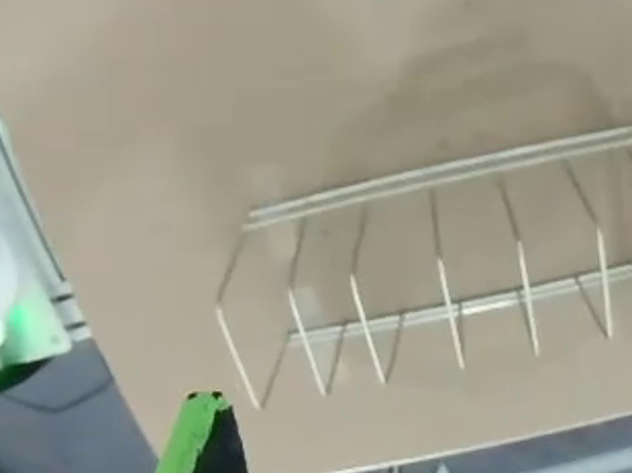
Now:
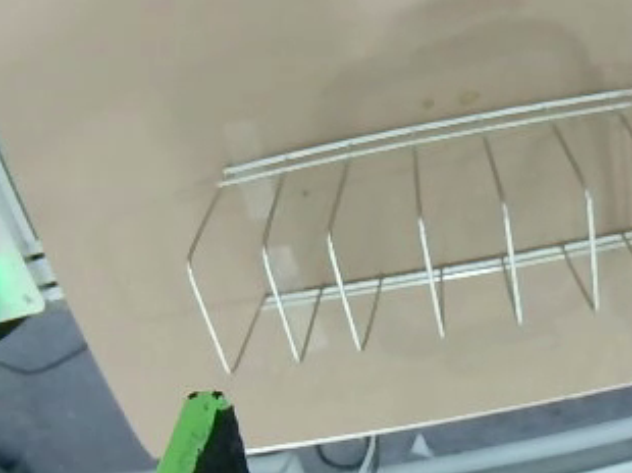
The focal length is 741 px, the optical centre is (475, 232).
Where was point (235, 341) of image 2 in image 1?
[263, 377]
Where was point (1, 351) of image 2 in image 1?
[26, 391]
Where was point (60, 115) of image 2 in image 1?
[86, 162]
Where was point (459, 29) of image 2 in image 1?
[471, 72]
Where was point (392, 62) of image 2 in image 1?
[407, 105]
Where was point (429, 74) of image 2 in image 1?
[443, 116]
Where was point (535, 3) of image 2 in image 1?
[542, 44]
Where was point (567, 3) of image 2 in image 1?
[574, 43]
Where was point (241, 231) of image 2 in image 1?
[266, 271]
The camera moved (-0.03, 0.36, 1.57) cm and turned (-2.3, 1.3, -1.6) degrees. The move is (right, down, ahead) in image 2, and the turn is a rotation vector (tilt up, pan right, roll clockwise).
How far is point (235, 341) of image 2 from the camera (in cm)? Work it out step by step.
Same point in image 1: (263, 377)
Lens distortion: too large to triangulate
Depth ≈ 46.7 cm
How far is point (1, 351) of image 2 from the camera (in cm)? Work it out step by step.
Same point in image 1: (26, 391)
Lens distortion: too large to triangulate
Depth ≈ 158.4 cm
